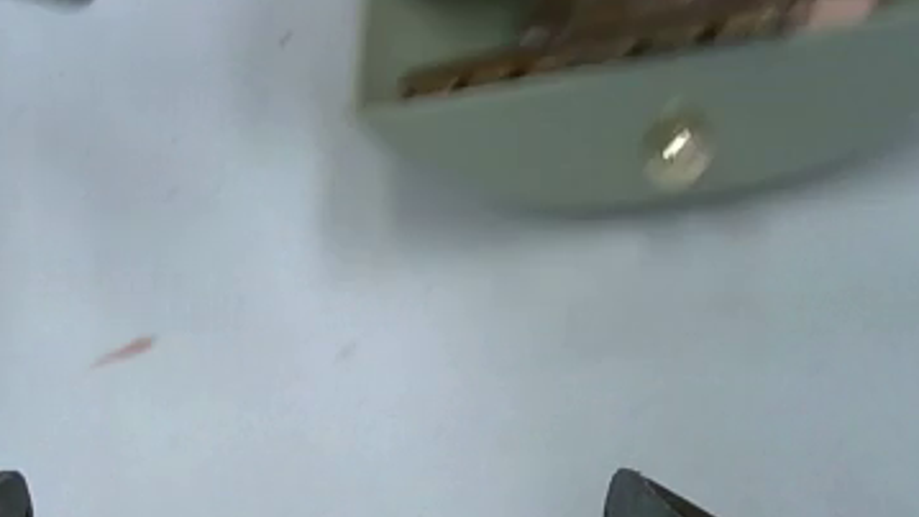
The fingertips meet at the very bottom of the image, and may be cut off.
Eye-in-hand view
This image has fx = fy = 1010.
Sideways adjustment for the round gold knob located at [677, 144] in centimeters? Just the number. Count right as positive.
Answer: 11.3
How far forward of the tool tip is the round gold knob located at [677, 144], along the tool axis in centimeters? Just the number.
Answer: 19.7
